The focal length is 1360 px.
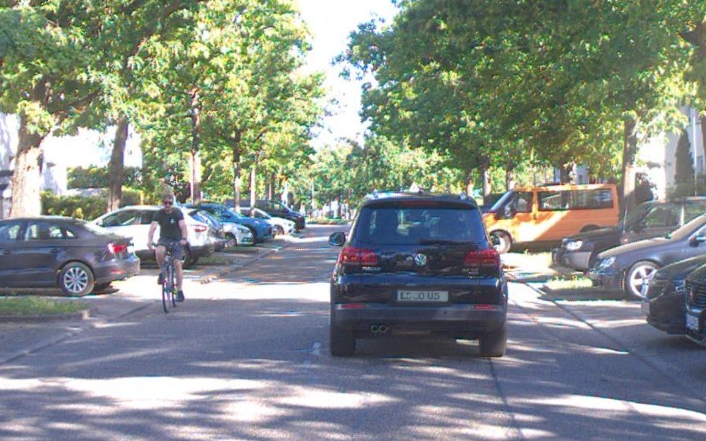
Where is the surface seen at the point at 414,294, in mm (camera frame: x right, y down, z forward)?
(599, 688, 13142)

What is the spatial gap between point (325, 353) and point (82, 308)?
316 inches

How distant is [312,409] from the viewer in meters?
10.5

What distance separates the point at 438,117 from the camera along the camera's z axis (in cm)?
6478

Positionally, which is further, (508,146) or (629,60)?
(508,146)

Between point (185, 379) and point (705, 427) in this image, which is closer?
point (705, 427)

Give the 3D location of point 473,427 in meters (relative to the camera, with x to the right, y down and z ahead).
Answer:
(0.84, 1.38, 9.46)

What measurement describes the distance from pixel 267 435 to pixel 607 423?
7.89ft

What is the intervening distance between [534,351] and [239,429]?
225 inches

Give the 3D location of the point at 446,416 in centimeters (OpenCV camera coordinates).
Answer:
(70, 139, 1013)

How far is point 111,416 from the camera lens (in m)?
10.5

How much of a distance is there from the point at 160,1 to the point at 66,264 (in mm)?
5471

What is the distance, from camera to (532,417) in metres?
9.91

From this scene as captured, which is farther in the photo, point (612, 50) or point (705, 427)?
point (612, 50)

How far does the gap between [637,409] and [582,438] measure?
1425 millimetres

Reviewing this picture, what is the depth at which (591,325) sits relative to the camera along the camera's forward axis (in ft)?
58.8

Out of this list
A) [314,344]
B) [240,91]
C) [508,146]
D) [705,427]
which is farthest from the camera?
[508,146]

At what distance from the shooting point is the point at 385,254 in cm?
1326

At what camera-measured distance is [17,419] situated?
34.9 feet

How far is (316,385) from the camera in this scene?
11.8 m

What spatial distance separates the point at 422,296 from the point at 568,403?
2.74 m

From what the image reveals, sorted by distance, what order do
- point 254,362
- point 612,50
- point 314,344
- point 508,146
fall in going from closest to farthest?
1. point 254,362
2. point 314,344
3. point 612,50
4. point 508,146

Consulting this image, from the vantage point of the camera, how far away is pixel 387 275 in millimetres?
13132
